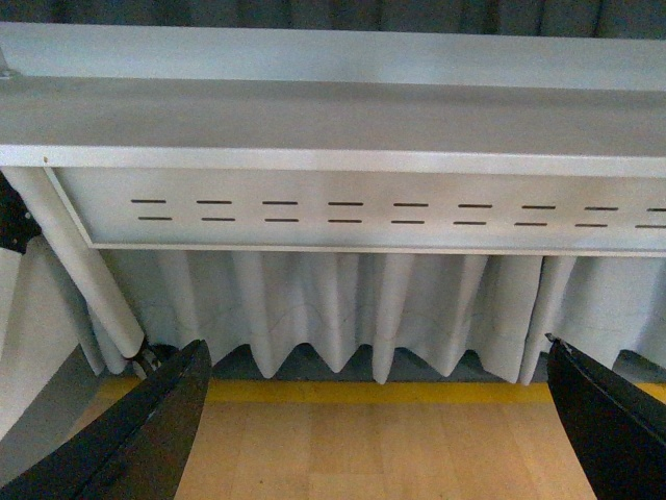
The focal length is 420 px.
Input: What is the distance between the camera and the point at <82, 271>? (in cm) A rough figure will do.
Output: 57 centimeters.
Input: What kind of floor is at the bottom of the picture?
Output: A light wood-look floor
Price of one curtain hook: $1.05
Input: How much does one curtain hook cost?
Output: One curtain hook costs $1.05.
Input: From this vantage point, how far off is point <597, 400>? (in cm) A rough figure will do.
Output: 8 centimeters.
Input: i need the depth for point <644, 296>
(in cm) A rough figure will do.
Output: 74 centimeters.
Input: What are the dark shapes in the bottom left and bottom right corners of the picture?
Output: They look like the black fingers of a gripper.
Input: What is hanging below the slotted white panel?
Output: A pale, pleated curtain hangs below the slotted panel.
